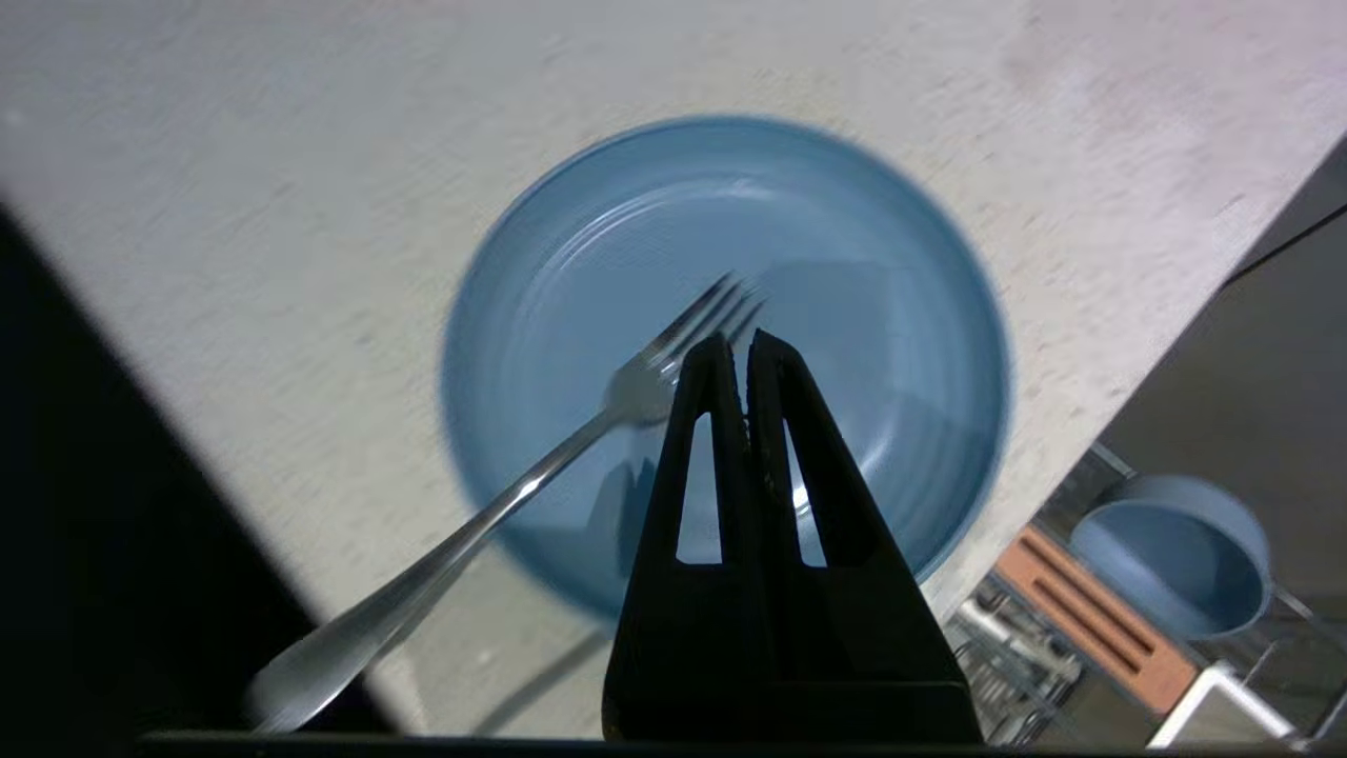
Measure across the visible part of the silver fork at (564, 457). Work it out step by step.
Real size: about 23.2 cm
Edges: (255, 721), (753, 297)
Size in pixels = sqrt((753 - 255)^2 + (721 - 297)^2) = 654 px
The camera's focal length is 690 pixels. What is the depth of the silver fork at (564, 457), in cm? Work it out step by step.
Distance from the camera = focal length * real size / size in pixels = 690 * 23.2 / 654 = 24.5 cm
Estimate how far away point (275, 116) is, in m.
0.324
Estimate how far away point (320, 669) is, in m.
0.229
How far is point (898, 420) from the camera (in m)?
0.250
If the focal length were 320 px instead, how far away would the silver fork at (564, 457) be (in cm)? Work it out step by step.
Distance from the camera = focal length * real size / size in pixels = 320 * 23.2 / 654 = 11.4 cm
